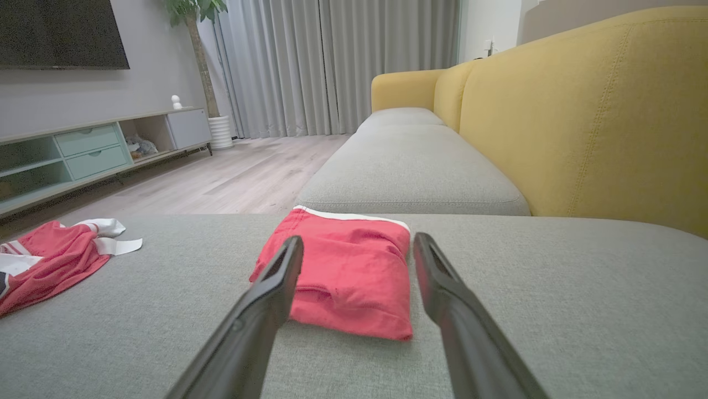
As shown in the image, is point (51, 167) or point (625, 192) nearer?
point (625, 192)

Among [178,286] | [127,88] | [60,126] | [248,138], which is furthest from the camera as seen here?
[248,138]

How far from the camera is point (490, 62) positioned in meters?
1.068

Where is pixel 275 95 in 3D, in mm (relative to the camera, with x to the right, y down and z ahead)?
(-1067, -1727, 3690)

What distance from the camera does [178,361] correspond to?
0.731 feet

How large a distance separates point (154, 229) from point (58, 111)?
2452mm

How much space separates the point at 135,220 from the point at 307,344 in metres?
0.494

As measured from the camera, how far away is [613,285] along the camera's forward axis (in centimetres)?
26.1

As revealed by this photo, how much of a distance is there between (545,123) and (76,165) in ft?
8.277

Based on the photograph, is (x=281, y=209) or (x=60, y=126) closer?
(x=281, y=209)

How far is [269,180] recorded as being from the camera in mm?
2024

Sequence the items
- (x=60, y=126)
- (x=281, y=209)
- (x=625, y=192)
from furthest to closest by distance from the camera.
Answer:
(x=60, y=126), (x=281, y=209), (x=625, y=192)

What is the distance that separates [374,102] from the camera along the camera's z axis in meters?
2.789

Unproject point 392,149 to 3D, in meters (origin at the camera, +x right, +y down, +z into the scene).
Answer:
(0.131, -0.251, 0.941)

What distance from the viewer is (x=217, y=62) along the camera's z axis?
3569mm

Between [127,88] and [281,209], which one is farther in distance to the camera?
[127,88]

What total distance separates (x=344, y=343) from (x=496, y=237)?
0.826ft

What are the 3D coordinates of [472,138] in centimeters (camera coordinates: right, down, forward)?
(52.1, -37.0, 120.6)

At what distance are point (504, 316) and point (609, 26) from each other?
1.892 feet

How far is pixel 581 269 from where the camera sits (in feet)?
0.941

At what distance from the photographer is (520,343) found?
0.695 feet

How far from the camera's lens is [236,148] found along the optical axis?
327.2cm

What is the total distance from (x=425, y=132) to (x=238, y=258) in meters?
1.124
